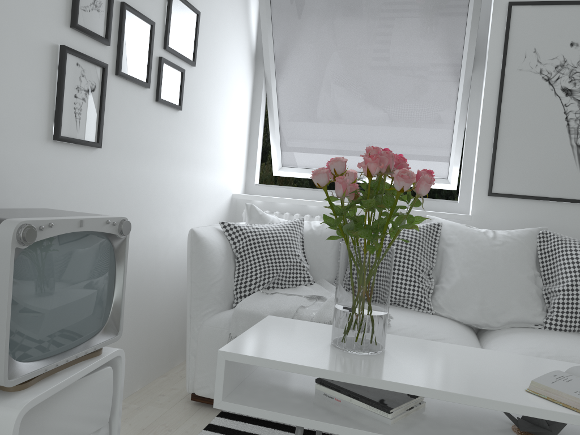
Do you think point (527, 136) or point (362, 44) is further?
point (362, 44)

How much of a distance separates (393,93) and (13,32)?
2.28m

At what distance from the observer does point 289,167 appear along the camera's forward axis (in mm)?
3670

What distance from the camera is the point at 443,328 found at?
2.10 meters

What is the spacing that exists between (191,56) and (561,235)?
6.57ft

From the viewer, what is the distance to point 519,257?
2.34 m

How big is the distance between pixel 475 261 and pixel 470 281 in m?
0.10

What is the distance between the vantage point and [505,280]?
228cm

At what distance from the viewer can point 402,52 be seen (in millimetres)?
3040

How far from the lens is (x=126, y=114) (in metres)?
2.00

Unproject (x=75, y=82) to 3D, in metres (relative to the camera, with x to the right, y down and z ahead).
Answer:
(-0.72, -0.45, 1.68)

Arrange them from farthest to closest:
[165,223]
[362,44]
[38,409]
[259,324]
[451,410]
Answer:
1. [362,44]
2. [165,223]
3. [259,324]
4. [451,410]
5. [38,409]

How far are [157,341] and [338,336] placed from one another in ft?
4.14

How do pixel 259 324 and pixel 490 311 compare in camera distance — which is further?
pixel 490 311

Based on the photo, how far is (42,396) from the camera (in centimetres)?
109

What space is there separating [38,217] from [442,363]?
3.66 feet

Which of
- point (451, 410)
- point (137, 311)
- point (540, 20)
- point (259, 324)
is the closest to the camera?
point (451, 410)

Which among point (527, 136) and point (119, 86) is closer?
point (119, 86)

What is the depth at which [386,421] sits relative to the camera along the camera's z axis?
1.31 metres

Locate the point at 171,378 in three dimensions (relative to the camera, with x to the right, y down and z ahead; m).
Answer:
(-0.58, 0.79, 2.46)

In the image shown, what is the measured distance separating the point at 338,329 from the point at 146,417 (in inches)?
41.0

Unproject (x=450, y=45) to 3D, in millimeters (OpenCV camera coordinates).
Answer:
(938, -1008, 2944)

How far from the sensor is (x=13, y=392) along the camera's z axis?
3.54ft
